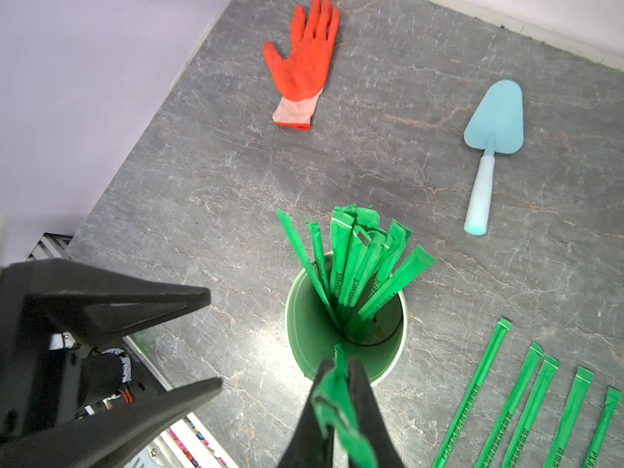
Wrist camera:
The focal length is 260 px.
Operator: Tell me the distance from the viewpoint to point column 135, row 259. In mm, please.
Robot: 498 millimeters
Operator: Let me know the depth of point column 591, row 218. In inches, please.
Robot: 11.5 inches
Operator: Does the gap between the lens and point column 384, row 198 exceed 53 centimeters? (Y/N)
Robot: N
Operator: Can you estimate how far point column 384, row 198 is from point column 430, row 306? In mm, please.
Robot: 153 millimeters
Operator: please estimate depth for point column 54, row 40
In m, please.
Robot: 0.423 meters
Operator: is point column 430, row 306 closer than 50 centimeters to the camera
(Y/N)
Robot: Y
